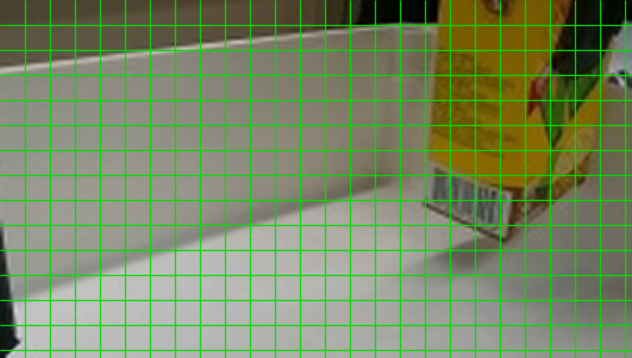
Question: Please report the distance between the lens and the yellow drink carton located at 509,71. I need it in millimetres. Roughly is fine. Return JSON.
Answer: {"answer_mm": 251}

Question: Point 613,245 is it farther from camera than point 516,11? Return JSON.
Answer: {"answer": true}

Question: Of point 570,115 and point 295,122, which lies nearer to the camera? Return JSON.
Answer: {"answer": "point 570,115"}

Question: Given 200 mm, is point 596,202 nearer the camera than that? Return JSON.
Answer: {"answer": false}

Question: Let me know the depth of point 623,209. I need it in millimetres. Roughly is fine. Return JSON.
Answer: {"answer_mm": 305}

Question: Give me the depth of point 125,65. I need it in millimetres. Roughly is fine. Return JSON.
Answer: {"answer_mm": 271}

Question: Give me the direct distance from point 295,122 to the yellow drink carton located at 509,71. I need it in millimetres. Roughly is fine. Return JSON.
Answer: {"answer_mm": 115}

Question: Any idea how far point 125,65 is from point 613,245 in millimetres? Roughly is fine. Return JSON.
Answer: {"answer_mm": 214}

